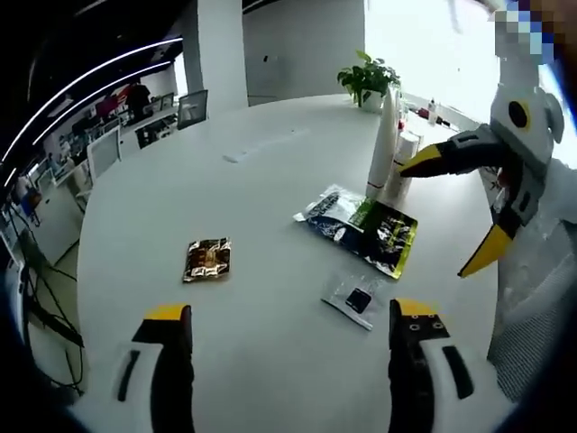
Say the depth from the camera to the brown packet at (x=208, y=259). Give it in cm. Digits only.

21.8

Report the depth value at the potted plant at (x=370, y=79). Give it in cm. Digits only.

72.0

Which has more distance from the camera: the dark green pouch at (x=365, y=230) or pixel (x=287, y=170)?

pixel (x=287, y=170)

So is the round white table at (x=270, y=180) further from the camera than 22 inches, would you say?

No.

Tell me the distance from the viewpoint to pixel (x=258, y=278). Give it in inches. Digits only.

8.0

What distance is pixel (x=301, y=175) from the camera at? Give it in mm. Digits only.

354

